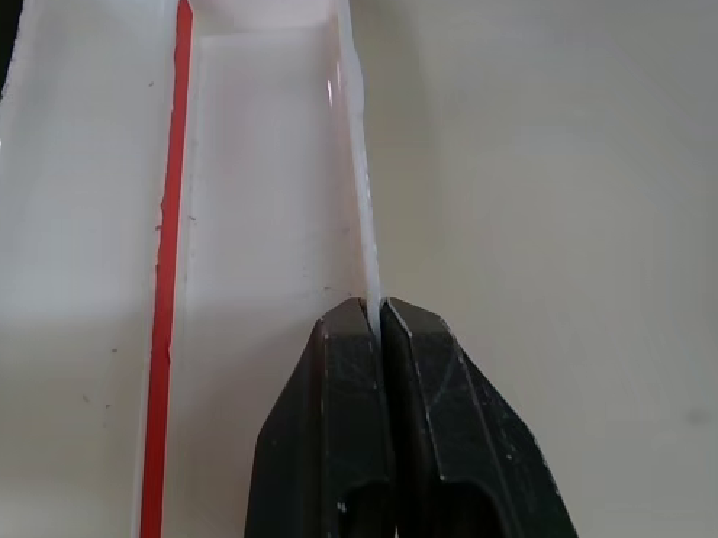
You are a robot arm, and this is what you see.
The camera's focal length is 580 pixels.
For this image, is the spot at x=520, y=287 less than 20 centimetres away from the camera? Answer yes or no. yes
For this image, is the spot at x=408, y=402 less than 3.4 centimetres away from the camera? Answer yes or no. no
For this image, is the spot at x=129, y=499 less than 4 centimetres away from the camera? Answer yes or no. no
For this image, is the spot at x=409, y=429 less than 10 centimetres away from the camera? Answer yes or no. yes
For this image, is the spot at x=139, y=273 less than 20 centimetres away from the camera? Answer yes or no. yes
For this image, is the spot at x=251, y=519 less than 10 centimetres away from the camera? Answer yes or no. yes
